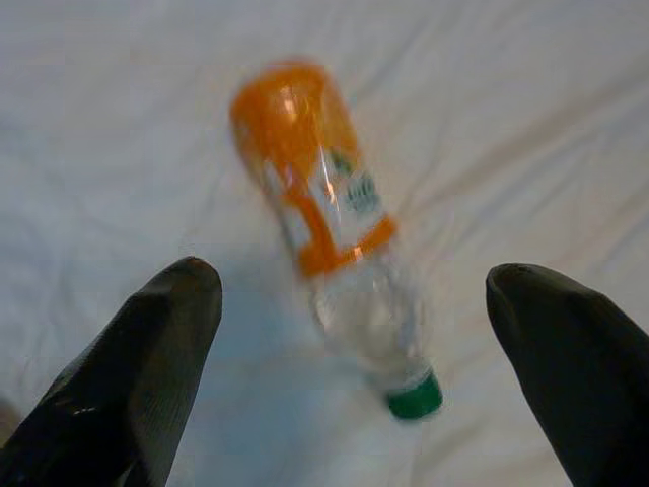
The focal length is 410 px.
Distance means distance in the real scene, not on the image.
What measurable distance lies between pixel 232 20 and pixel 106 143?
105mm

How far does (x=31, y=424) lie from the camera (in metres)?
0.055

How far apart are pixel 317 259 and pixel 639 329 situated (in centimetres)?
16.4

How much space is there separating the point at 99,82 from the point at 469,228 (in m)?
0.235

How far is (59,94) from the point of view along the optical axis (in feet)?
0.734

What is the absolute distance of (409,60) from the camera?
27.2 centimetres

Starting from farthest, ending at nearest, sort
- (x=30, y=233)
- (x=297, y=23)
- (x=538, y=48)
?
1. (x=538, y=48)
2. (x=297, y=23)
3. (x=30, y=233)

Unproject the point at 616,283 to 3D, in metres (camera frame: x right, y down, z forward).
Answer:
(0.203, 0.031, 0.279)

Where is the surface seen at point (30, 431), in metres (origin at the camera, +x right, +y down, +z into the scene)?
(-0.038, 0.026, 0.054)

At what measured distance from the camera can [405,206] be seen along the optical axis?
0.831ft

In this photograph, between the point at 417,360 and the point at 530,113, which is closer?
the point at 417,360

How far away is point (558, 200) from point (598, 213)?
3.4cm

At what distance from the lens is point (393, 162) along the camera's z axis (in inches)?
10.10

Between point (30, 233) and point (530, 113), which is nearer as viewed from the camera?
point (30, 233)

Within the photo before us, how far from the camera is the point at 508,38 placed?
0.965ft

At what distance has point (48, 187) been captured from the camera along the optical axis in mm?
218

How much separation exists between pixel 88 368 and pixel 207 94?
20.7 cm

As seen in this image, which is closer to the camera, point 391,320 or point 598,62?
point 391,320

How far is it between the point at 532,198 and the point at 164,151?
237 millimetres

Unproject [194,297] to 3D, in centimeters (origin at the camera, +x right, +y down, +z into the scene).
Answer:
(-2.6, 1.2, 8.4)

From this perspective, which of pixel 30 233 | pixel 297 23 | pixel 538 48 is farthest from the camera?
pixel 538 48

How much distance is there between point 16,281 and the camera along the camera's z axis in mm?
215

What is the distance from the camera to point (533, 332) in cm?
8.3
